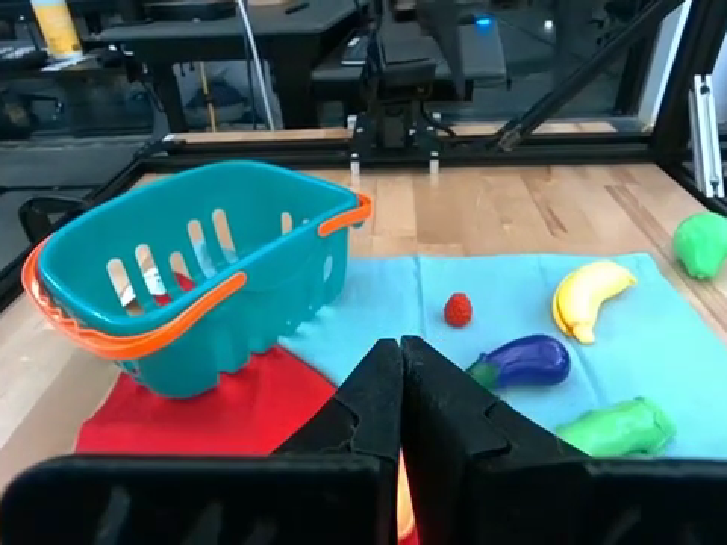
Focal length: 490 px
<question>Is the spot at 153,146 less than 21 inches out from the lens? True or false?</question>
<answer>False</answer>
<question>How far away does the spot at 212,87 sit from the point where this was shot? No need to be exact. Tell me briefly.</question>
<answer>90 inches from the camera.</answer>
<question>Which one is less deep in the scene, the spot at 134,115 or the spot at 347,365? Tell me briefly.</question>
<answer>The spot at 347,365 is closer to the camera.</answer>
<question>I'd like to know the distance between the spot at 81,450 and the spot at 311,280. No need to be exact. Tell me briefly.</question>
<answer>That's roughly 7 inches.</answer>
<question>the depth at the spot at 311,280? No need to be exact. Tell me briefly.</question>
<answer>The spot at 311,280 sits about 15 inches away.</answer>
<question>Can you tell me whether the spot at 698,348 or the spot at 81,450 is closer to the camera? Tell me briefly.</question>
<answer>Pretty sure it's the spot at 81,450.</answer>
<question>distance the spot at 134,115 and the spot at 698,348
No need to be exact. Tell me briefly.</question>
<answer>Approximately 147 inches.</answer>
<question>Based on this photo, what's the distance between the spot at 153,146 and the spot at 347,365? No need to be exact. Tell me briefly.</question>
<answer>22 inches</answer>
